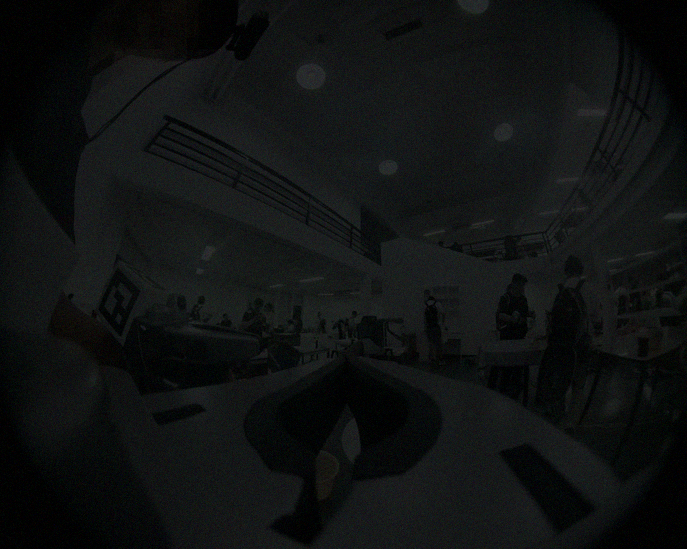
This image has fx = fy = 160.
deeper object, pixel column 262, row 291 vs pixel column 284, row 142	pixel column 262, row 291
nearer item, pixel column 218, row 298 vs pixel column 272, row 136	pixel column 272, row 136
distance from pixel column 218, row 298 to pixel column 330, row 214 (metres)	5.21
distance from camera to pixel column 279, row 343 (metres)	1.76
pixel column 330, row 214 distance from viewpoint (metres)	4.25
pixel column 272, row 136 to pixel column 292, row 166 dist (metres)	0.90
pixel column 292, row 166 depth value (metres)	3.35
